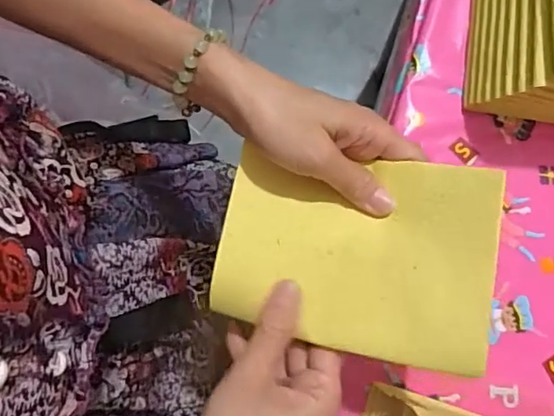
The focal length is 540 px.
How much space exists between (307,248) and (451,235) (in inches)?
3.33

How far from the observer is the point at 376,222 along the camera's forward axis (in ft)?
1.084

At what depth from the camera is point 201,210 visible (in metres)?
0.561

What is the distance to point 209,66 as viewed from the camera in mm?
306

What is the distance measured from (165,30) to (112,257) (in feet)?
0.682

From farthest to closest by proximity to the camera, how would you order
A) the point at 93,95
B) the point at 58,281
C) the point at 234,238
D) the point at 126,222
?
the point at 93,95 > the point at 126,222 > the point at 234,238 > the point at 58,281

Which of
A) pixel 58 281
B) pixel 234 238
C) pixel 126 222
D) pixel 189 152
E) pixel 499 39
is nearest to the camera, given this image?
pixel 58 281

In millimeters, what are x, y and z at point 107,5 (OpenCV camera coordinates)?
(-105, -126, 320)

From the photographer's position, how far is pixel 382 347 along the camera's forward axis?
316 mm

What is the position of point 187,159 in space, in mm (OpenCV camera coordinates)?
(-96, -53, 574)

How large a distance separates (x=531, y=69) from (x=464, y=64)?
86mm

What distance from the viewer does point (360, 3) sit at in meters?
1.236

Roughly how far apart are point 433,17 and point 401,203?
0.227 meters

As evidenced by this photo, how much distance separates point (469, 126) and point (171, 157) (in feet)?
0.954

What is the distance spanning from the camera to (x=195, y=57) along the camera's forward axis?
30.5cm

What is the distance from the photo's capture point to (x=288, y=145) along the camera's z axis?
300 mm

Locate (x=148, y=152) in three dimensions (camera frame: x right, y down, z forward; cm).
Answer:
(-12.9, -5.7, 53.5)

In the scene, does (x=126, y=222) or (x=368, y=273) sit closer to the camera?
(x=368, y=273)

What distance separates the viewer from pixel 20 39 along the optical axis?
66.4 centimetres

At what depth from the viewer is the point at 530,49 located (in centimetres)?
37.5

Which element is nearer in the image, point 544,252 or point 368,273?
point 368,273

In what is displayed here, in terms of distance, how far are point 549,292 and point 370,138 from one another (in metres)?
0.234

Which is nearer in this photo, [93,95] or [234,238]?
[234,238]
